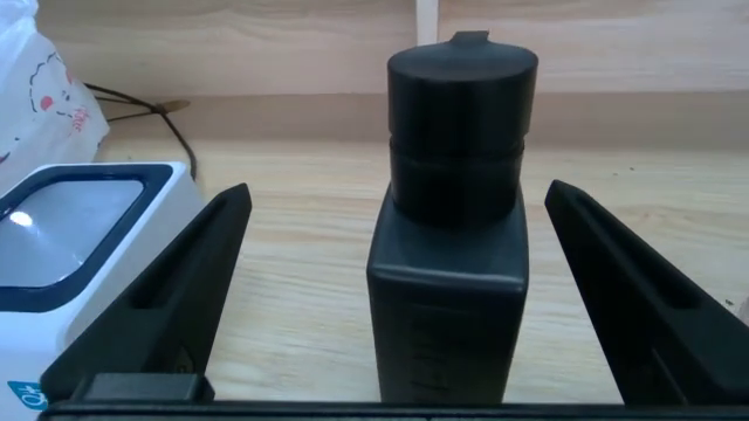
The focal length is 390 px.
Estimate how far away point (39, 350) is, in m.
0.133
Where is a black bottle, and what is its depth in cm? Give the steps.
Pixel: (455, 234)
Edges: (378, 215), (524, 221)
Span in the image = √((524 − 378)² + (221 − 215)²) = 146 px
True span ≈ 3.3 cm
Distance from the camera = focal length × true span ÷ span in the image = 390 × 3.3 ÷ 146 = 8.8 cm
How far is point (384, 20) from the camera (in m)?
0.409
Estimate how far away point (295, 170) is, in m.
0.326
